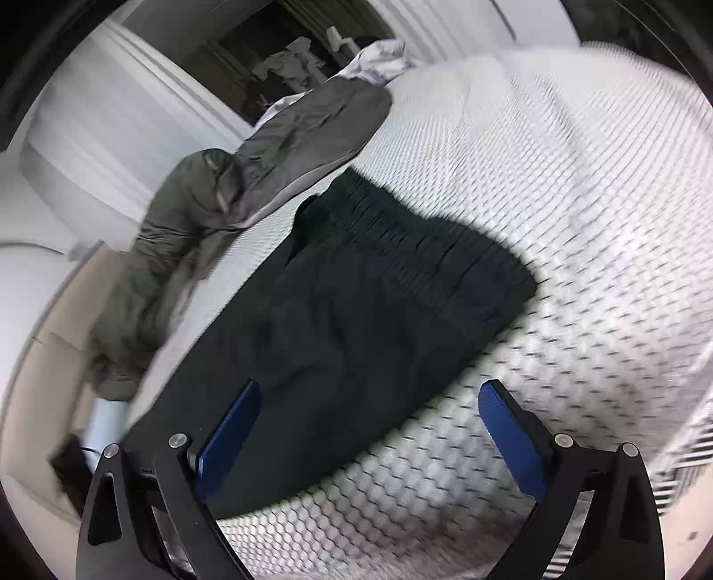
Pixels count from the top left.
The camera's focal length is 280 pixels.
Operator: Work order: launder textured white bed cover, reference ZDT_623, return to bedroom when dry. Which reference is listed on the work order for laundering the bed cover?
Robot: The work order lists reference ZDT_623.
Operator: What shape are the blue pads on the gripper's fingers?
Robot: They look like elongated strips with rounded ends.
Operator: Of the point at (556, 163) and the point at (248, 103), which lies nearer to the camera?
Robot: the point at (556, 163)
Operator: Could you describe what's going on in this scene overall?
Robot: A gripper with two fingers is reaching over a bed with a textured white cover. A black garment with a gathered elastic waistband lies on it, and a rumpled grey-green item is bunched up beyond it. White curtains hang in the background.
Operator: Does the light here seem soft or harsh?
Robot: Soft and fairly bright
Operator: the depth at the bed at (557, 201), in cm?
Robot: 12.9 cm
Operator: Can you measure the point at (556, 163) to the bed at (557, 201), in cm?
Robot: 4.3 cm
